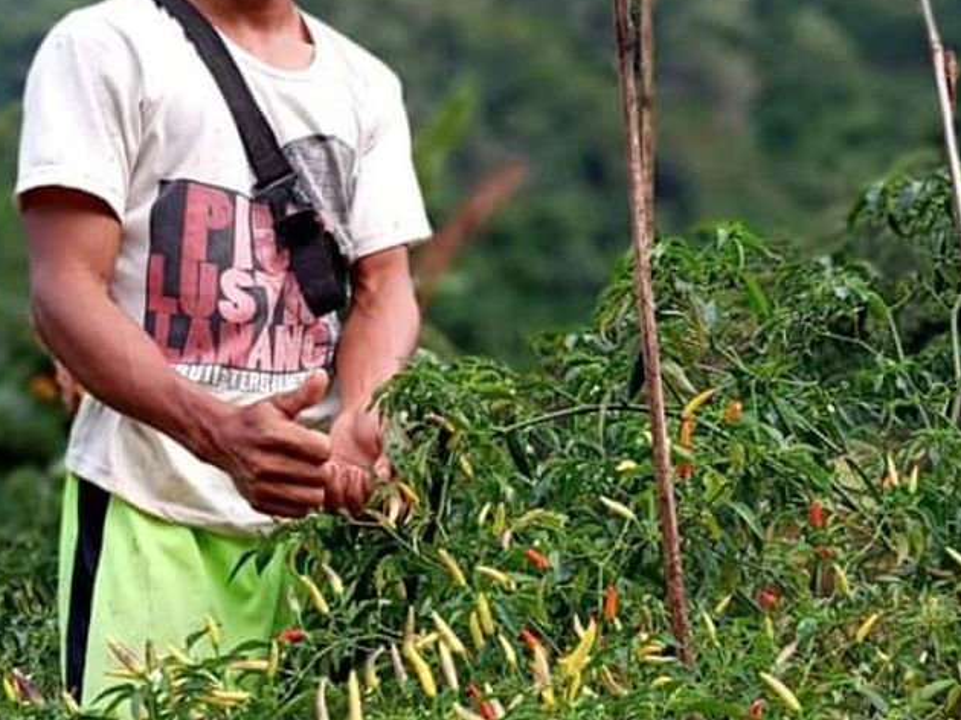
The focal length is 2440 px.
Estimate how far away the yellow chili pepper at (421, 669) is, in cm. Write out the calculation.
Opposite edges: (405, 641), (435, 696)
Actual span ≈ 5.0 cm
Span in pixels = sqrt((435 - 405)^2 + (696 - 641)^2) = 63 px
Depth = focal length * actual span / span in pixels = 2440 * 5.0 / 63 = 193.7 cm
